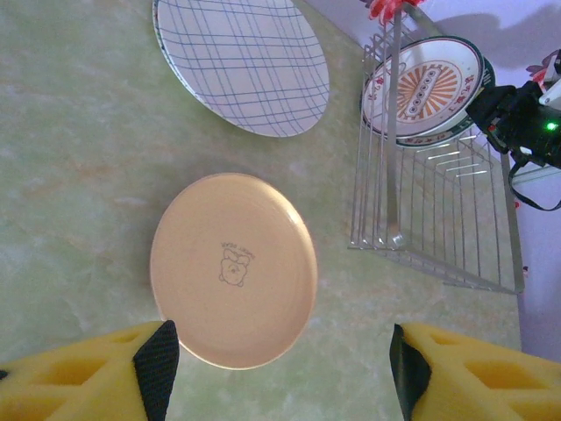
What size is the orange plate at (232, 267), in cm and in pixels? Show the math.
Physical span ≈ 19.6 cm
Opposite edges: (233, 174), (233, 368)
Apparent span = 368 − 174 = 194 px
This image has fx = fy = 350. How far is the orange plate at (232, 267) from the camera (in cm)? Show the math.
Depth = focal length × physical span ÷ apparent span = 350 × 19.6 ÷ 194 = 35.4 cm
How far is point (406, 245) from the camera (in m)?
0.400
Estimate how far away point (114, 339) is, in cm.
7.8
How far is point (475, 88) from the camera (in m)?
0.461
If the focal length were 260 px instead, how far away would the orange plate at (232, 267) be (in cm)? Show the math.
Depth = focal length × physical span ÷ apparent span = 260 × 19.6 ÷ 194 = 26.3 cm
